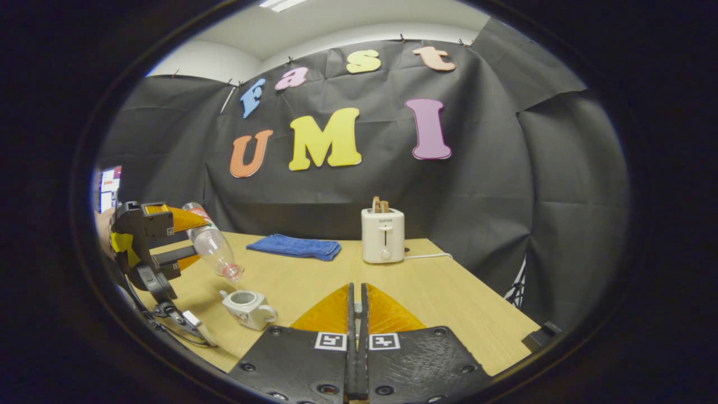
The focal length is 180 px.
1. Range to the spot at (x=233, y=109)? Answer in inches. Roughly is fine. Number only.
34
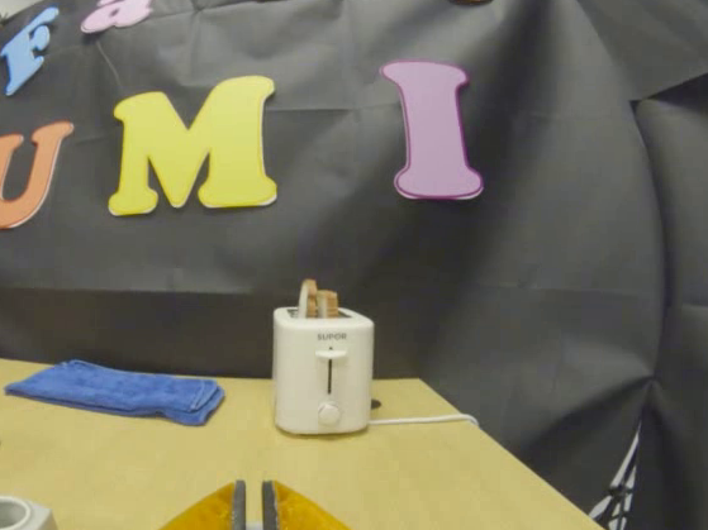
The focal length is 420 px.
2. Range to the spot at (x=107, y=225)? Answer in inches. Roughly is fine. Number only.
28
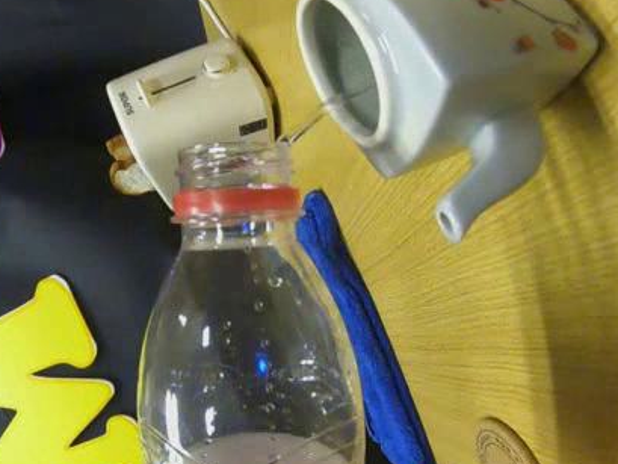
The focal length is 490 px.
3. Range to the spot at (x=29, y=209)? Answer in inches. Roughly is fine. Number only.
26
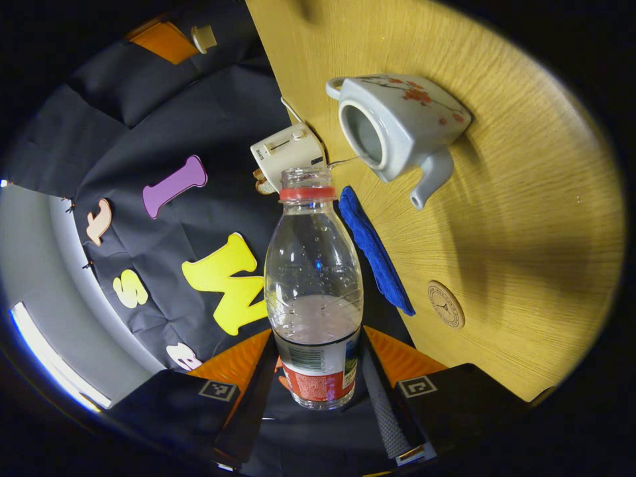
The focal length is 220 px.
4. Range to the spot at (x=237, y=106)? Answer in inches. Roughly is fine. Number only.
24
